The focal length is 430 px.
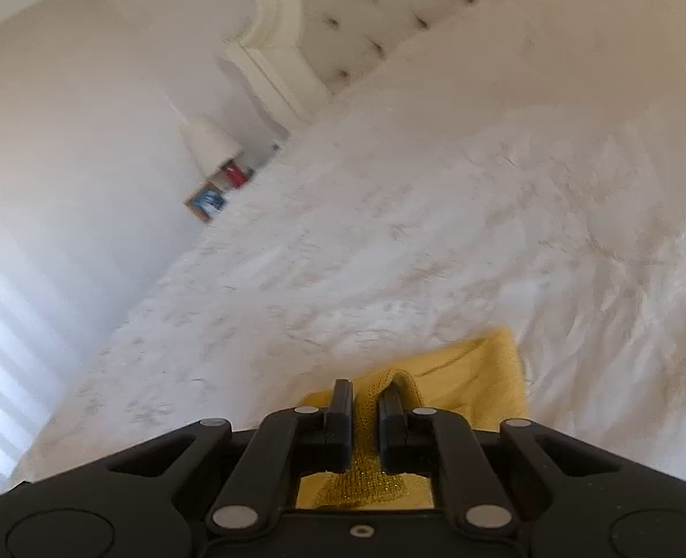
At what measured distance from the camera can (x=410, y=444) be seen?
9.6 centimetres

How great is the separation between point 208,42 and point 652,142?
1610mm

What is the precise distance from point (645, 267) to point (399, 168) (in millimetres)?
423

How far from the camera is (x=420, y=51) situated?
35.15 inches

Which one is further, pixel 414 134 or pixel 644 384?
pixel 414 134

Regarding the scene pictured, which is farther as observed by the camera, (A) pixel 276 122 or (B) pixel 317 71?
(A) pixel 276 122

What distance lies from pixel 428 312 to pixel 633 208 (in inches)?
6.67

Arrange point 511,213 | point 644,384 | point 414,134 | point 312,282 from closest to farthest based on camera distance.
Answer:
point 644,384
point 511,213
point 312,282
point 414,134

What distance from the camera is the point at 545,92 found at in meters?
0.464

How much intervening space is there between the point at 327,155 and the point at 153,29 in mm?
1273

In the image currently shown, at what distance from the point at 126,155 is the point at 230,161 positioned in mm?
489

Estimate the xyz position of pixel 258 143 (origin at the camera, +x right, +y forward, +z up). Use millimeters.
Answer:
(-352, 1690, 561)

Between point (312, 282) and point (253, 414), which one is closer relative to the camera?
point (253, 414)

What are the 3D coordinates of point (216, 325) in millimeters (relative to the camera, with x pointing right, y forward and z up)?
(-176, 571, -63)

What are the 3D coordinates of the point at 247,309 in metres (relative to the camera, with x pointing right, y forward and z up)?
(-0.123, 0.539, -0.039)

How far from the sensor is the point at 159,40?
4.951 ft

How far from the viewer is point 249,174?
1.579 m

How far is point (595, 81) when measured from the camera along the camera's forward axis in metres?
0.396

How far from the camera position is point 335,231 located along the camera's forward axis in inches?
21.99

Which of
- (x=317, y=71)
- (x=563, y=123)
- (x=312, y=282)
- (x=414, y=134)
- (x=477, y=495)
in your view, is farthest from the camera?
(x=317, y=71)

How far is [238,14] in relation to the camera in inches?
50.17

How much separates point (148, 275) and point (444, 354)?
1.533 meters

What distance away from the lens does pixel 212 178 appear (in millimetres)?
1706
